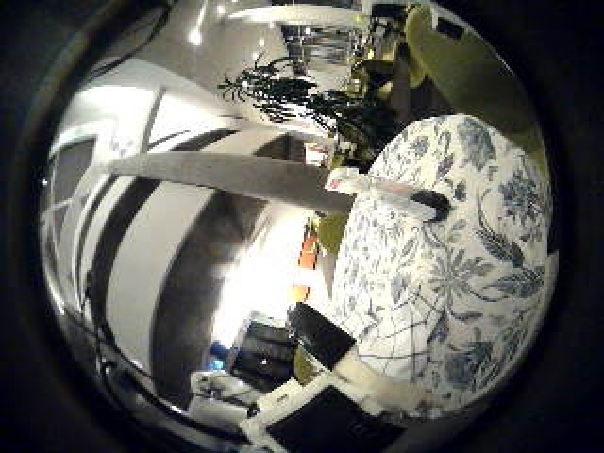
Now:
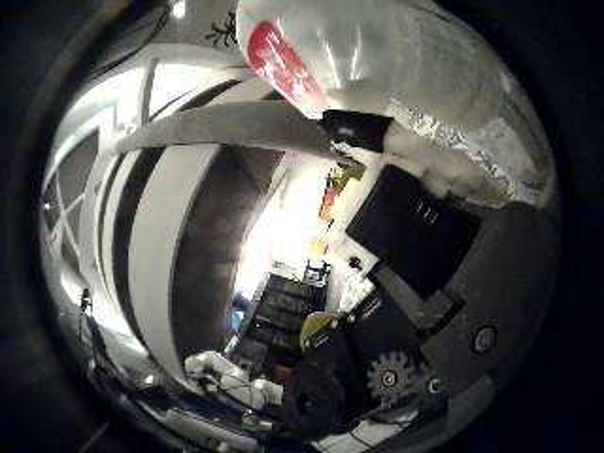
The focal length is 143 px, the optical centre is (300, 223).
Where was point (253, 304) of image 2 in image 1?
[233, 351]
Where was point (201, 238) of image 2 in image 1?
[187, 275]
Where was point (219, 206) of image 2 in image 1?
[208, 247]
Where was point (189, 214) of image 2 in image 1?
[181, 249]
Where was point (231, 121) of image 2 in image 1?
[229, 171]
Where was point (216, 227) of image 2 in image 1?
[202, 266]
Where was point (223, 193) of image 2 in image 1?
[213, 235]
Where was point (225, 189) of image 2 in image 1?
[215, 231]
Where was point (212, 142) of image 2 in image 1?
[209, 187]
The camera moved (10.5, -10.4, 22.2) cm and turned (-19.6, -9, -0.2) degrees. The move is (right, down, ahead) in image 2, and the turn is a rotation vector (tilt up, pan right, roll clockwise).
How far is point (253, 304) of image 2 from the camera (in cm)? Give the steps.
Match in image 1: (233, 351)
Lens distortion: too large to triangulate
Depth ~ 325.8 cm
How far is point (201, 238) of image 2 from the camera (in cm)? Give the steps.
Match in image 1: (187, 275)
Lens distortion: too large to triangulate
Depth ~ 179.6 cm
